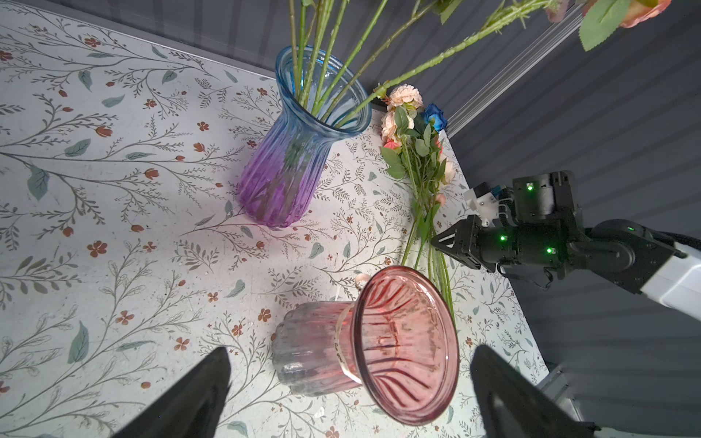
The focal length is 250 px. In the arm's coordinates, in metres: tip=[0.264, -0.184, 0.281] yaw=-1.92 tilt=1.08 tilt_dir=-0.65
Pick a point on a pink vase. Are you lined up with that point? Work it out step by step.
Pink vase: at (402, 329)
Going straight down, the gripper lands at: (239, 371)
Gap right in the picture ≈ 0.114 m
Gap up in the picture ≈ 0.031 m
Picture right, in the arm's axes = (cos(yaw), sin(yaw)) = (cos(-1.92), sin(-1.92)) = (-0.342, -0.940)
Picture up, in the arm's axes = (-sin(yaw), cos(yaw)) = (0.940, -0.342)
Move = gap right × picture right + gap up × picture up = 0.114 × (-0.342, -0.940) + 0.031 × (0.940, -0.342) = (-0.010, -0.118) m
Goal = tip + move = (0.264, -0.184) + (-0.010, -0.118) = (0.254, -0.302) m
Distance to move = √((-0.010)² + (-0.118)²) = 0.118 m
Lined up (within 0.02 m)? 0.118 ≥ 0.02, so no
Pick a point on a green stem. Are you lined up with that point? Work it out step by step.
Green stem: at (327, 113)
Going straight down, the gripper lands at: (239, 371)
Gap right in the picture ≈ 0.015 m
Gap up in the picture ≈ 0.229 m
Picture right, in the arm's axes = (cos(yaw), sin(yaw)) = (cos(-1.92), sin(-1.92)) = (-0.342, -0.940)
Picture up, in the arm's axes = (-sin(yaw), cos(yaw)) = (0.940, -0.342)
Move = gap right × picture right + gap up × picture up = 0.015 × (-0.342, -0.940) + 0.229 × (0.940, -0.342) = (0.210, -0.092) m
Goal = tip + move = (0.264, -0.184) + (0.210, -0.092) = (0.474, -0.276) m
Distance to move = √(0.210² + (-0.092)²) = 0.229 m
Lined up (within 0.02 m)? 0.229 ≥ 0.02, so no
